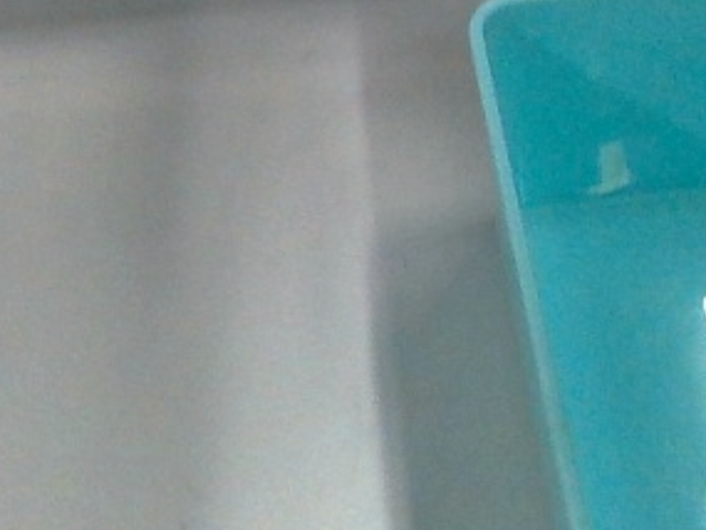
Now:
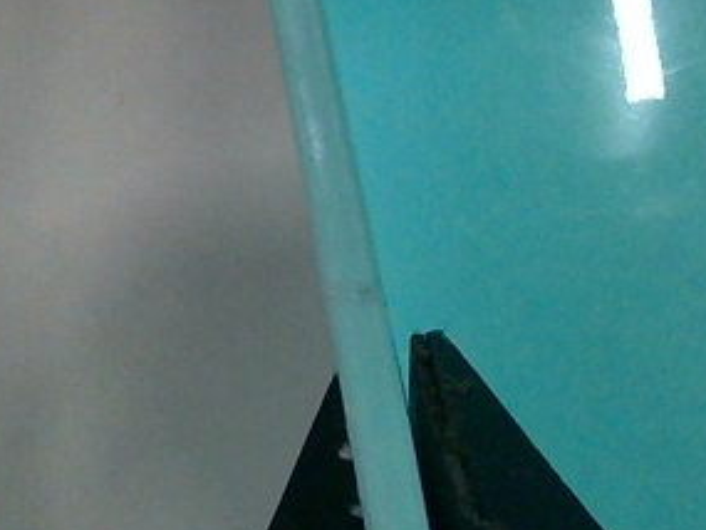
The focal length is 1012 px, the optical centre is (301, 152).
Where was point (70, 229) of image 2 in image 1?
[309, 407]
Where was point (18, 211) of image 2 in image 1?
[259, 388]
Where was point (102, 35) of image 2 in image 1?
[330, 212]
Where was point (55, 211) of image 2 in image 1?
[294, 389]
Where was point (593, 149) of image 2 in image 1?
out of view
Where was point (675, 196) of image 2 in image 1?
out of view
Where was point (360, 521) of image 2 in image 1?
on the gripper
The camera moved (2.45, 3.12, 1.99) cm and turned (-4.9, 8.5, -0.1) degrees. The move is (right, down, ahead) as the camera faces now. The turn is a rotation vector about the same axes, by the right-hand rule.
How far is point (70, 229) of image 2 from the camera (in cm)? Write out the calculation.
In image 1: (309, 407)
Lens distortion: small
With the camera's turn undone = (309, 407) rotated by (4.9, -8.5, 0.1) degrees = (159, 318)
Disparity in x = 159 - 70 = 89 px
Pixels from centre = 159 - 301 = -142 px
Depth = (focal length × move right - pixels from centre × move ahead) / disparity = (1012 × 2.45 - (-142) × 1.99) / 89 = (2479.4 - (-282.58)) / 89 = 2761.98 / 89 = 31.0 cm
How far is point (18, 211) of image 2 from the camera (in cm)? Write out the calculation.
In image 1: (259, 388)
Lens distortion: small
With the camera's turn undone = (259, 388) rotated by (4.9, -8.5, 0.1) degrees = (108, 301)
Disparity in x = 108 - 18 = 90 px
Pixels from centre = 108 - 301 = -193 px
Depth = (focal length × move right - pixels from centre × move ahead) / disparity = (1012 × 2.45 - (-193) × 1.99) / 90 = (2479.4 - (-384.07)) / 90 = 2863.47 / 90 = 31.8 cm
